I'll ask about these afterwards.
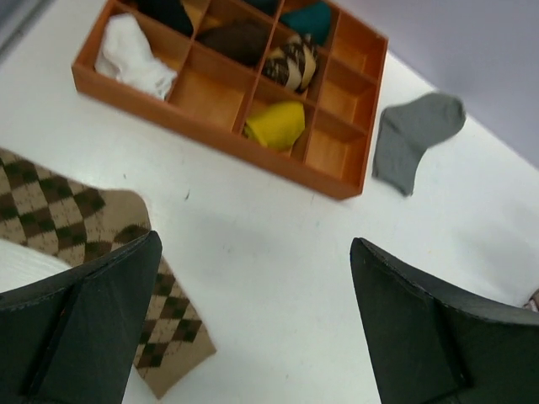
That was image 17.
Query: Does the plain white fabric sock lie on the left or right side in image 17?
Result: left
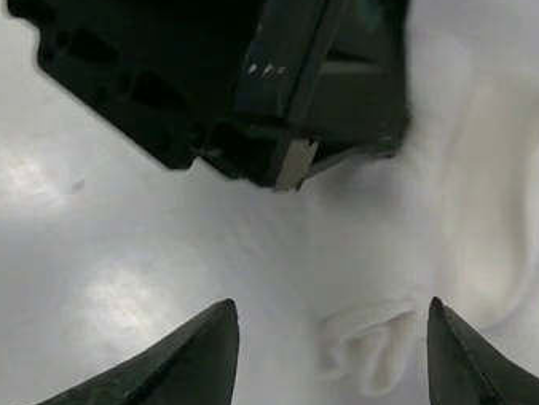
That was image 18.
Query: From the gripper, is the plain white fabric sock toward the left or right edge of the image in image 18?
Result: right
